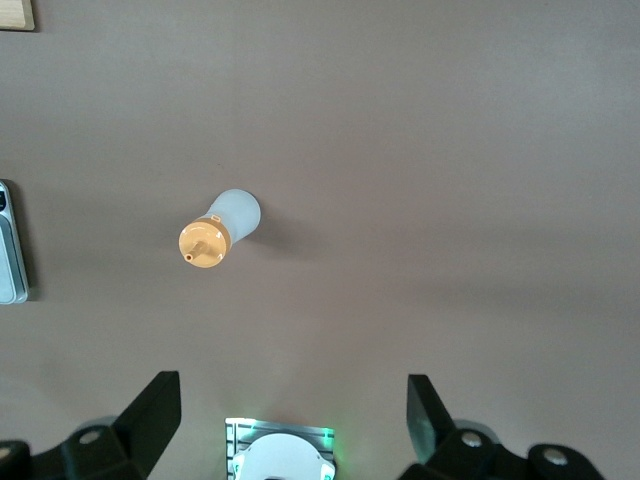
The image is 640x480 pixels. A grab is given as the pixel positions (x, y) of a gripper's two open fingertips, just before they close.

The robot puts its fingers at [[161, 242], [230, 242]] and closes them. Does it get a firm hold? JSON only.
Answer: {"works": true}

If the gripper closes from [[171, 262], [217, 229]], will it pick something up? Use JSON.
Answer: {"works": true}

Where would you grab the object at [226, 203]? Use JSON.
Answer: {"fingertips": [[184, 221], [223, 266]]}

